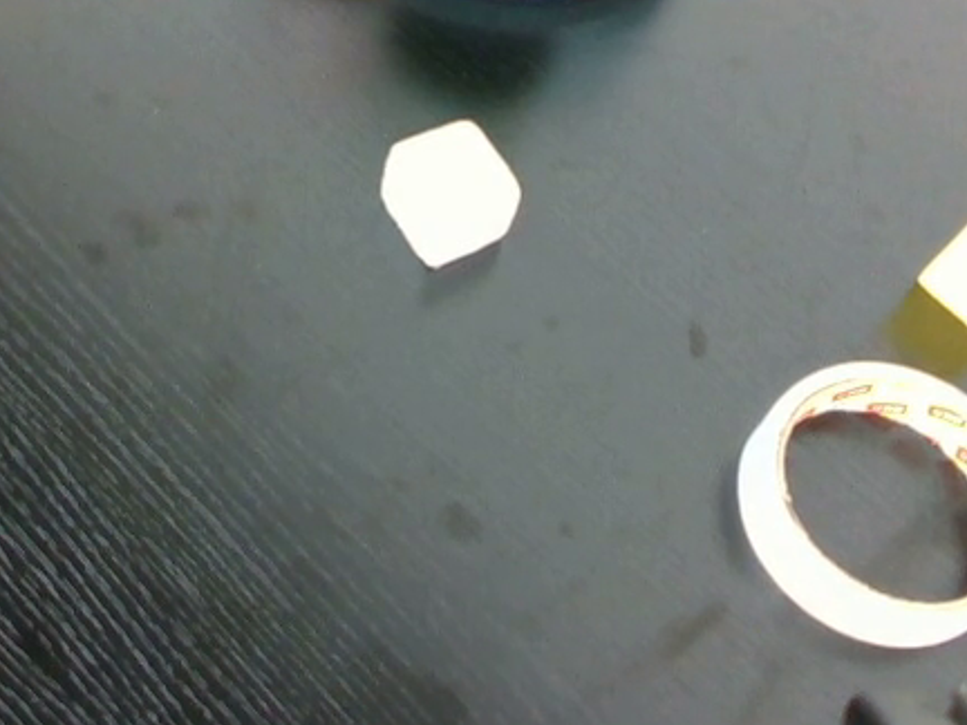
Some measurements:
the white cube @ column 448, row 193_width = 1.7 inches.
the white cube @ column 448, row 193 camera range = 17.9 inches.
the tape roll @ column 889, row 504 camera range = 17.7 inches.
